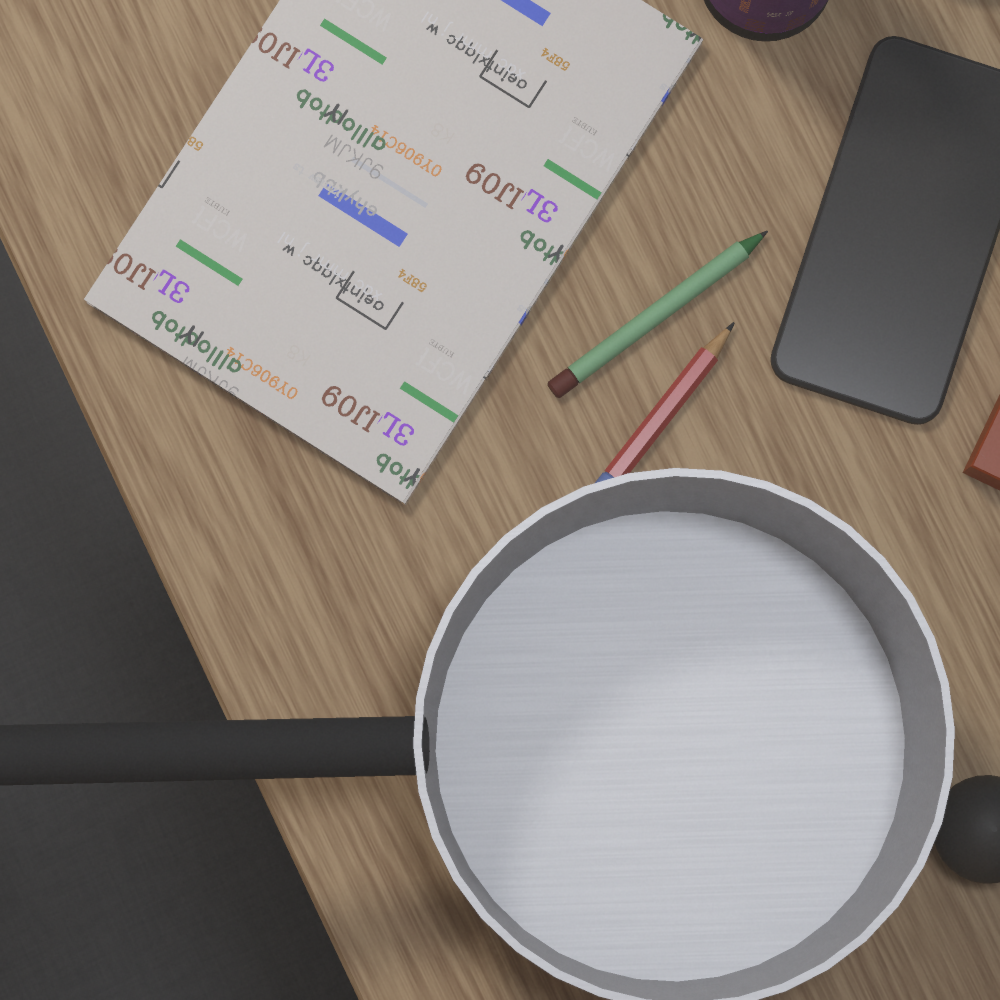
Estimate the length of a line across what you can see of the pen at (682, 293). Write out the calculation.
Real size ≈ 11.0 cm
Edge pixels: (551, 391), (767, 231)
Apparent size = √((767 - 551)² + (391 - 231)²) = 269 px
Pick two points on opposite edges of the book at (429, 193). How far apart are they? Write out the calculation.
Real size ≈ 15.5 cm
Edge pixels: (235, 68), (554, 273)
Apparent size = √((554 - 235)² + (273 - 68)²) = 379 px
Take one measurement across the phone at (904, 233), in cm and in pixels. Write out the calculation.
Real size ≈ 14.9 cm
Edge pixels: (849, 402), (962, 57)
Apparent size = √((962 - 849)² + (402 - 57)²) = 363 px
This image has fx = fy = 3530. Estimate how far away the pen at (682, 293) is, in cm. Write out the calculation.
Depth = focal length × real size / apparent size = 3530 × 11.0 / 269 = 144.3 cm
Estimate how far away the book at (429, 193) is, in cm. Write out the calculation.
Depth = focal length × real size / apparent size = 3530 × 15.5 / 379 = 144.4 cm
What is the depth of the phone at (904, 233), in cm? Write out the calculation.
Depth = focal length × real size / apparent size = 3530 × 14.9 / 363 = 144.9 cm
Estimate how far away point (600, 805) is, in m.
1.411
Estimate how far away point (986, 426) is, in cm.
141.7
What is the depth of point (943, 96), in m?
1.433
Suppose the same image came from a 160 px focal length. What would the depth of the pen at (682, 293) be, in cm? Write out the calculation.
Depth = focal length × real size / apparent size = 160 × 11.0 / 269 = 6.5 cm
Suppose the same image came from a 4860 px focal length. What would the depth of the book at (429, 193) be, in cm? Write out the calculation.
Depth = focal length × real size / apparent size = 4860 × 15.5 / 379 = 198.8 cm
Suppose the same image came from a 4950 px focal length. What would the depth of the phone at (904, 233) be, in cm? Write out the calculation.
Depth = focal length × real size / apparent size = 4950 × 14.9 / 363 = 203.2 cm
